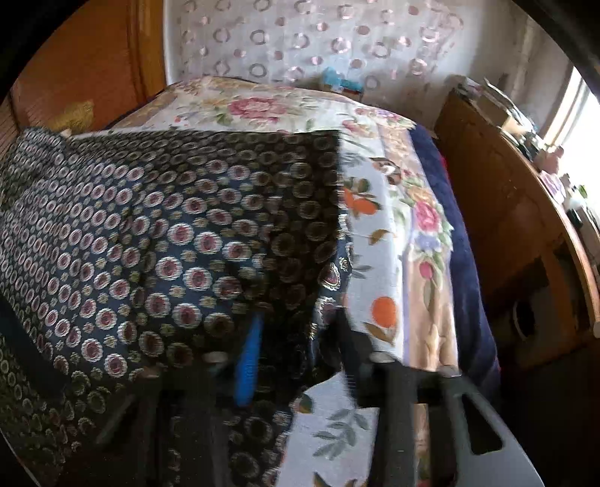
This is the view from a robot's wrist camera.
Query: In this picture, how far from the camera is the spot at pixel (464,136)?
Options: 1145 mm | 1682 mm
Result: 1145 mm
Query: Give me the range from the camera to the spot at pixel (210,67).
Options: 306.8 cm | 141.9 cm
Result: 141.9 cm
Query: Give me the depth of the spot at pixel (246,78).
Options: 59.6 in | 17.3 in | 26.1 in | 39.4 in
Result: 59.6 in
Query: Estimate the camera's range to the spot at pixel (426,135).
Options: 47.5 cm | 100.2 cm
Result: 100.2 cm
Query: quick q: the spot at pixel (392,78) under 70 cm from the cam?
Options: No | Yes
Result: No
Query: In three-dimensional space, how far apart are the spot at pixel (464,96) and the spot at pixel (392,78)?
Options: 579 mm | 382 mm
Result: 579 mm
